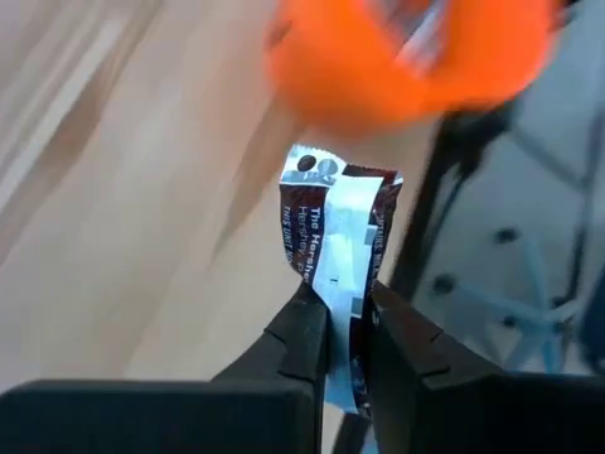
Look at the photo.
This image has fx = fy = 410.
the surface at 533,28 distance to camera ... 229 millimetres
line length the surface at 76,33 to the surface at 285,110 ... 129 millimetres
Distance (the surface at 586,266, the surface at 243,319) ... 2179 millimetres
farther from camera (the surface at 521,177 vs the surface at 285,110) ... The surface at 521,177
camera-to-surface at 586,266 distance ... 1920 millimetres
